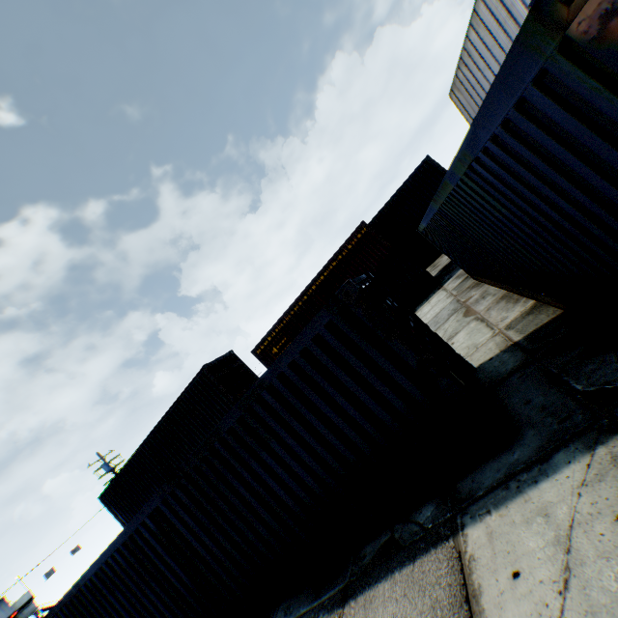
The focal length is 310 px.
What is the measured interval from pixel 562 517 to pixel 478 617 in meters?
1.17

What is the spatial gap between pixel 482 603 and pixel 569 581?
0.81 meters

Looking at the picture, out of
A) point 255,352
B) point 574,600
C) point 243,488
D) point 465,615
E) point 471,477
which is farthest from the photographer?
point 255,352

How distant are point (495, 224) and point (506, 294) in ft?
15.2

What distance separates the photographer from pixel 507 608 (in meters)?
2.61

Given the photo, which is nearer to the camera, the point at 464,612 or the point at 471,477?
the point at 464,612

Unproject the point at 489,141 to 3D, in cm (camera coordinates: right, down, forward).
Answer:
(150, -140, 258)

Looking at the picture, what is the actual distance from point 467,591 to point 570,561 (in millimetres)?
1023

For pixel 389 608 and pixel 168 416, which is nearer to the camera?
pixel 389 608

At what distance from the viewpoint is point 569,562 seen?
8.24ft

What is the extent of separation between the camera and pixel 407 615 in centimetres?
333

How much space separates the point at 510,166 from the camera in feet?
8.91

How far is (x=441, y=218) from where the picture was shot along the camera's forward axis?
700 centimetres

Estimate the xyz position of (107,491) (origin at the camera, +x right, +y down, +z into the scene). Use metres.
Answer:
(-11.97, 10.88, 18.38)

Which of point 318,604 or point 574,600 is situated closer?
point 574,600

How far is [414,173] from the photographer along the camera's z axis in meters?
20.2

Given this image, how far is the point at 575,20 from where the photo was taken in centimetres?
120

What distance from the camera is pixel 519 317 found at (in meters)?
6.60

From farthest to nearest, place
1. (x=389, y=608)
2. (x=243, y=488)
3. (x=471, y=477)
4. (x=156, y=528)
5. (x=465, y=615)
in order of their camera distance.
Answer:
(x=156, y=528) → (x=243, y=488) → (x=471, y=477) → (x=389, y=608) → (x=465, y=615)

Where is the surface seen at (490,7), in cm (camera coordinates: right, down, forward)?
(1252, -2086, 2136)

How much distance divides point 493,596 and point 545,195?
11.8 feet

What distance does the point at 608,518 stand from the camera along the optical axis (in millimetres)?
2525

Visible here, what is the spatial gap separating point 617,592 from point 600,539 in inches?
15.1
